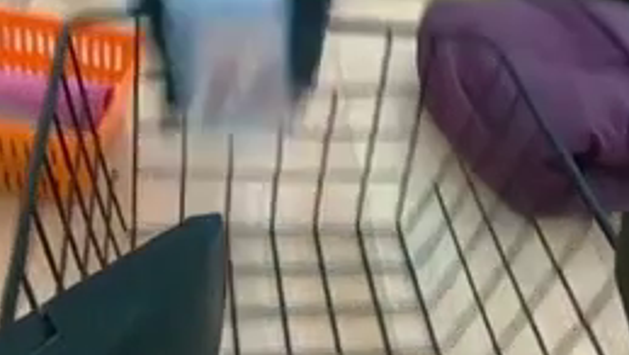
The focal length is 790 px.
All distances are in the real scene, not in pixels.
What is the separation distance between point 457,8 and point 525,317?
0.772 ft

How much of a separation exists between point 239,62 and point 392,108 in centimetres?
37.5

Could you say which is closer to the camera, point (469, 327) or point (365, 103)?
point (469, 327)

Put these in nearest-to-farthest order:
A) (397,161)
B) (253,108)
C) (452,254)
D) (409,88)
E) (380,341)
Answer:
(253,108) < (380,341) < (452,254) < (397,161) < (409,88)

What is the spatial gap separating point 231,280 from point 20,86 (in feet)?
0.56

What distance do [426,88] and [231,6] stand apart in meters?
0.38

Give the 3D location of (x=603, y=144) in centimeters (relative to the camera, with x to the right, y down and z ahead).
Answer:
(17.3, -2.0, 46.4)

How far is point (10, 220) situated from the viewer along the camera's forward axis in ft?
1.41

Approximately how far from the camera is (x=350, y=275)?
0.43m

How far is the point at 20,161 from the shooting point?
16.62 inches

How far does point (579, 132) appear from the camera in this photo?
1.513 ft

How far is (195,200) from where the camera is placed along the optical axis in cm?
46.1

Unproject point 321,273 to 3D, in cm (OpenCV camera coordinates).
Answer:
(0.4, 5.1, 43.1)

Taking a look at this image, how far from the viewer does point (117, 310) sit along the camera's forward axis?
7.7cm

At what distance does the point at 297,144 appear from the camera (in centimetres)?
51.3

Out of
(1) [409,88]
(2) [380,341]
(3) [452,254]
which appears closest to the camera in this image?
(2) [380,341]

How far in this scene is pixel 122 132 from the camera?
1.632 feet

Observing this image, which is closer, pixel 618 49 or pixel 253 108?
pixel 253 108

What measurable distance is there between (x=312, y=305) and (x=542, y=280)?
0.451 feet

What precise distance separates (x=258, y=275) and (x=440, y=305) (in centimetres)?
9.9

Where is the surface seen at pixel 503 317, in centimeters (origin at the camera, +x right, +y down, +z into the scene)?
(10.3, 7.5, 42.9)

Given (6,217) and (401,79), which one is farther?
(401,79)

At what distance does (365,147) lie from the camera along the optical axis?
0.52m
